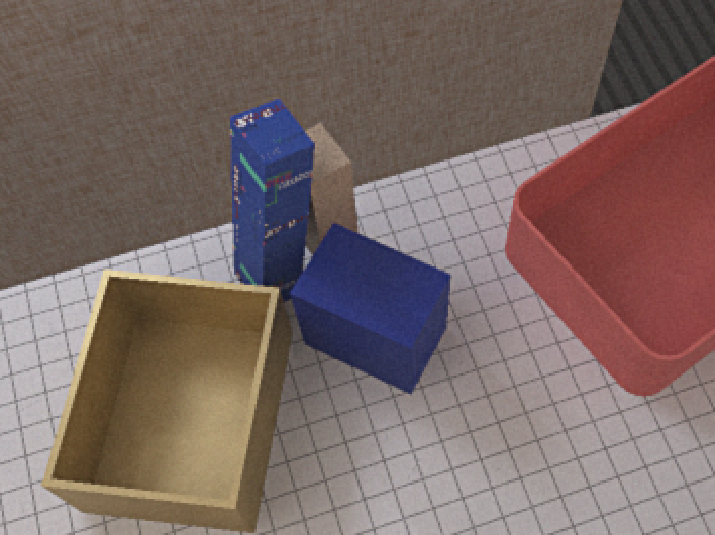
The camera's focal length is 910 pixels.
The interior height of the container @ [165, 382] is 8.6 centimetres.
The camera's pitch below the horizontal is 62°.
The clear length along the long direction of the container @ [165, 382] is 17.1 centimetres.
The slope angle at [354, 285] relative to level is 0°.
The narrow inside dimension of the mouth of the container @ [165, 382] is 13.5 centimetres.
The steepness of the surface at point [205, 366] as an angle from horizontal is 0°.
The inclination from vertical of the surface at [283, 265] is 0°.
